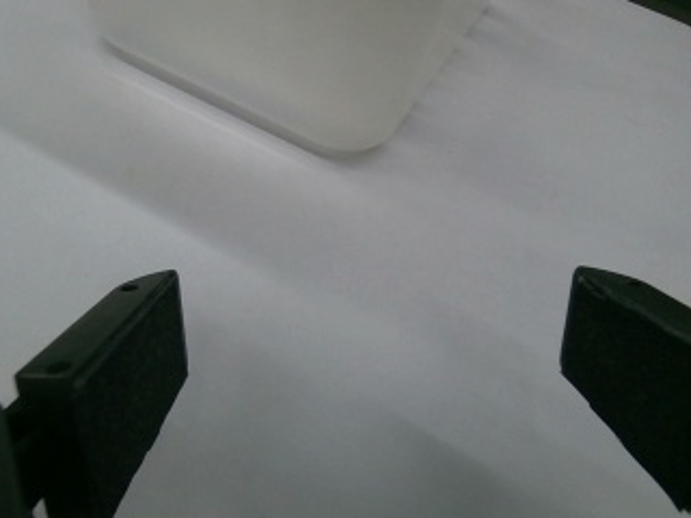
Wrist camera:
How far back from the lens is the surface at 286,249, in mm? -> 151 mm
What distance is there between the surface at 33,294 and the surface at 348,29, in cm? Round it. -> 11 cm
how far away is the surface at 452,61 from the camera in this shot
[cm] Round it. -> 25 cm
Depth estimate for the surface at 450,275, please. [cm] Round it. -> 16 cm
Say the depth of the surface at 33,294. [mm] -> 124 mm
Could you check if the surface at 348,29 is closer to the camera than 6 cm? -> No
